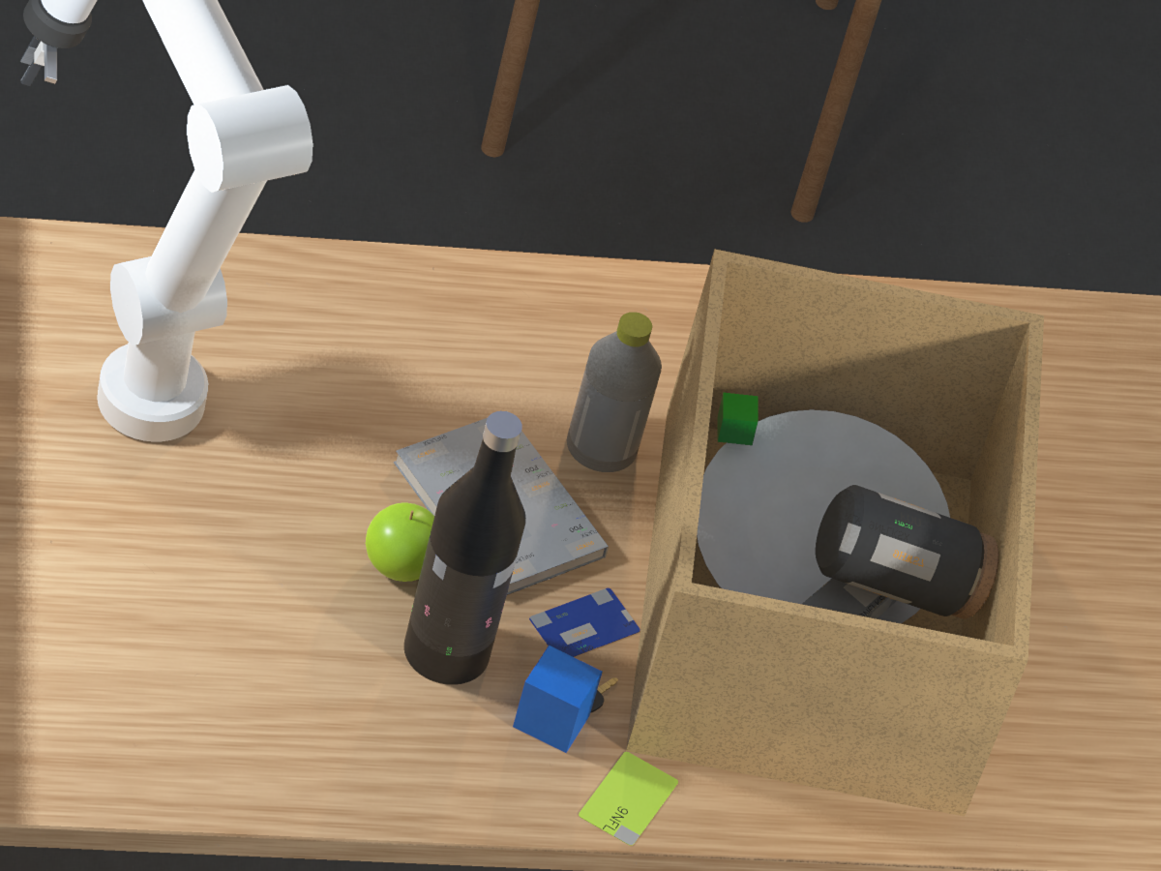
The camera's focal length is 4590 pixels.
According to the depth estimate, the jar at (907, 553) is 3.94 m from the camera.
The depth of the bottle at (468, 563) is 3.85 m.
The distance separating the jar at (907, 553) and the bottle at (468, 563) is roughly 0.38 m.
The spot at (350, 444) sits 4.13 m from the camera.
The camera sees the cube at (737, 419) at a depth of 4.08 m.
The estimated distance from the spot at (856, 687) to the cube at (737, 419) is 0.32 m.
